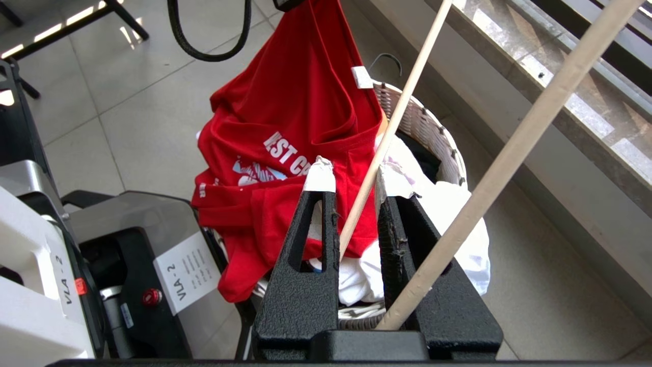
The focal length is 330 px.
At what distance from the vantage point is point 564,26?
0.540m

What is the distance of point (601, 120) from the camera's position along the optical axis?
508mm

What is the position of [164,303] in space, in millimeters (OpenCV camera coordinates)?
(-270, 197, 541)

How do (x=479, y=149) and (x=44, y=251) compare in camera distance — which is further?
(x=479, y=149)

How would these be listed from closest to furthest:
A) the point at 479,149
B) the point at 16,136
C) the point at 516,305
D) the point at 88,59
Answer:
1. the point at 16,136
2. the point at 516,305
3. the point at 479,149
4. the point at 88,59

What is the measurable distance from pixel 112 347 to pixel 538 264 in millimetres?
810

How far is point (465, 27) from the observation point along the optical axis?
2.056 ft

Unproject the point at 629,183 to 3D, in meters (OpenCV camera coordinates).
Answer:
(0.450, 0.001, 0.492)

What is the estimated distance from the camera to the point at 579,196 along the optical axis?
603mm

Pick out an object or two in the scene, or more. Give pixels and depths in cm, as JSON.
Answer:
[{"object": "garment", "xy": [285, 118], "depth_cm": 44.2}]

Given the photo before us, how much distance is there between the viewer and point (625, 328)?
0.641m

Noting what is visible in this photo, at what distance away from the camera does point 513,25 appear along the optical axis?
0.588 m

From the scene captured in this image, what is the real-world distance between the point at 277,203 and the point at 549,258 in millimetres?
627

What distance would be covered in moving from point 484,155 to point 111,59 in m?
1.214

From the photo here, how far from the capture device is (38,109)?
1097 mm

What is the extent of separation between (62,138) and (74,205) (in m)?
0.513

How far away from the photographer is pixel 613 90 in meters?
0.517

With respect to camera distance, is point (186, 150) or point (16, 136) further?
point (186, 150)
